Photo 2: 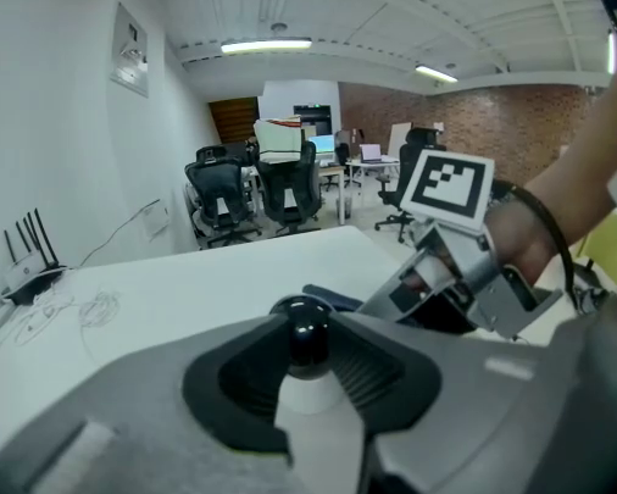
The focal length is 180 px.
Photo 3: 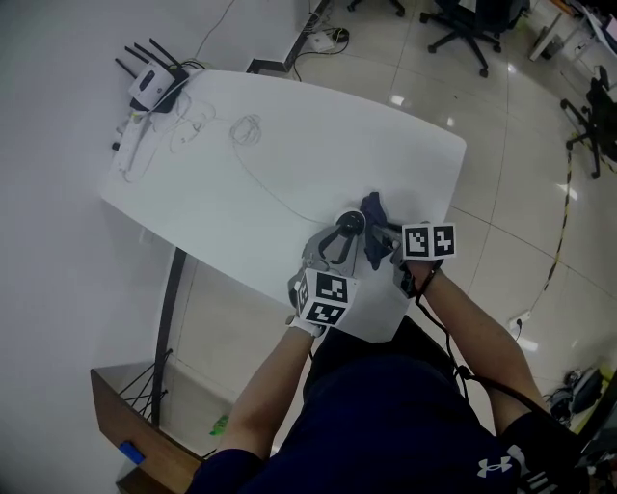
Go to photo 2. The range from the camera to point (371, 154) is 2.33 metres.
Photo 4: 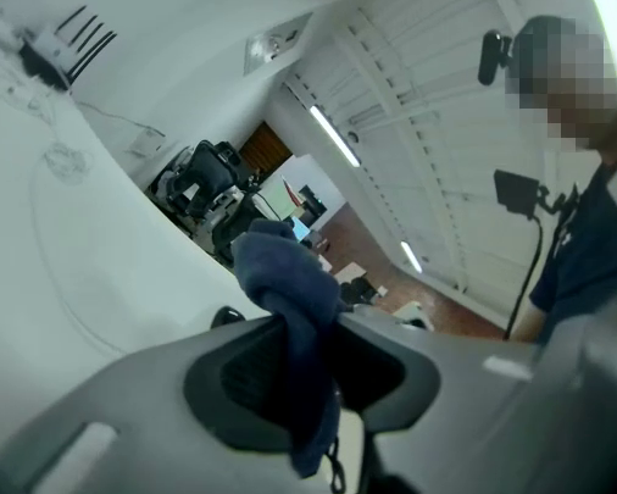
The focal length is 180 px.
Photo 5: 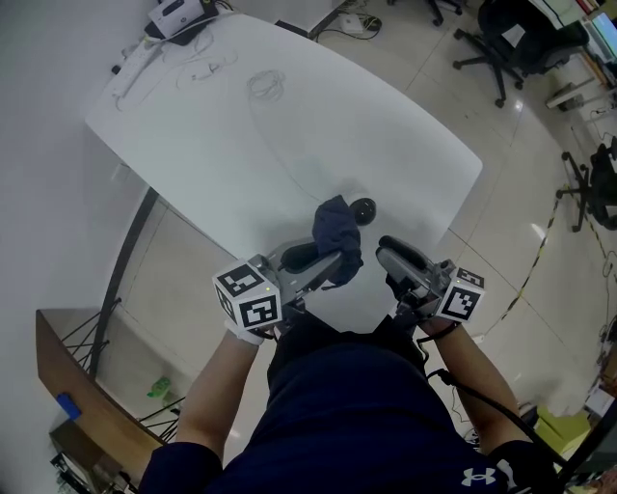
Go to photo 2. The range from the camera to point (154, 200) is 1.00 metres.
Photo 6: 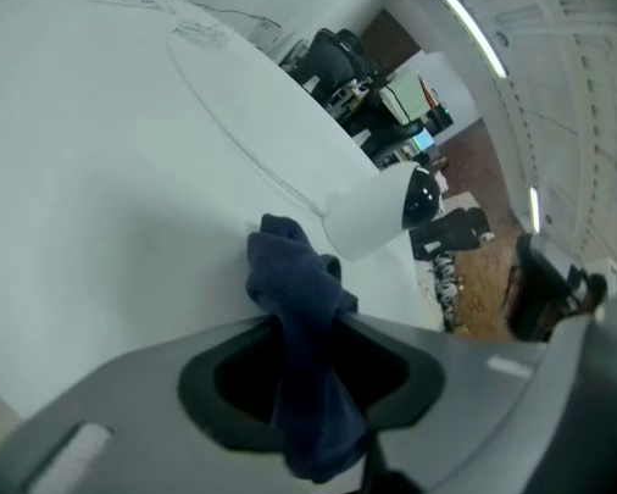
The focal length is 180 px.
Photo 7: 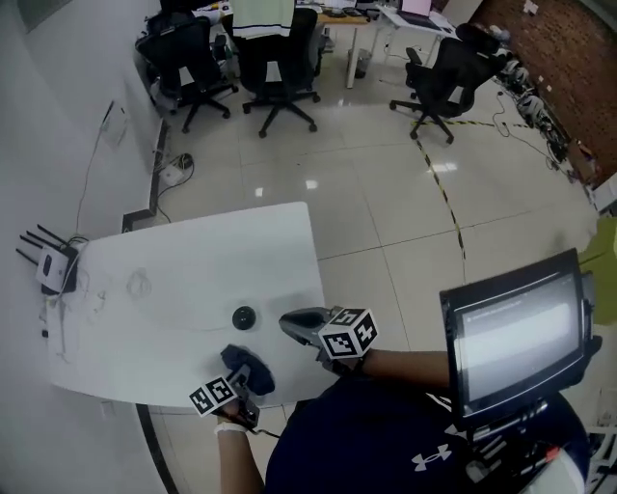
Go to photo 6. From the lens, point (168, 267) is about 0.08 metres away.
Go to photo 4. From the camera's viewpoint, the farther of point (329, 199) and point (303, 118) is point (329, 199).
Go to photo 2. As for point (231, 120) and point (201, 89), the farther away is point (231, 120).
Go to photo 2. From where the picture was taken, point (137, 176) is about 0.81 metres away.
